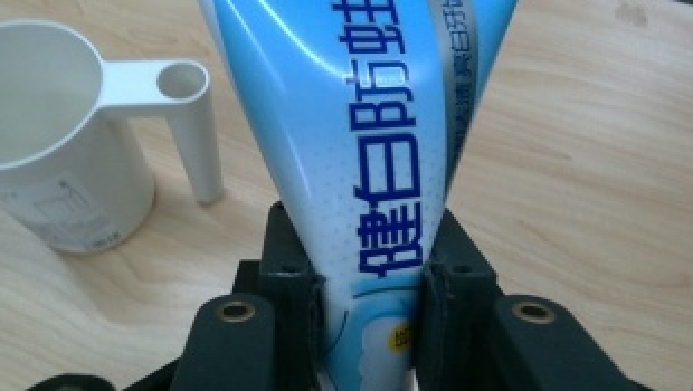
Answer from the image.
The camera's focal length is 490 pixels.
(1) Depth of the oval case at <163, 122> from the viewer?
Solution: I don't see any oval case in this image.
(2) Estimate how far from the lens the tube at <378, 144> is.
Solution: 7.4 centimetres
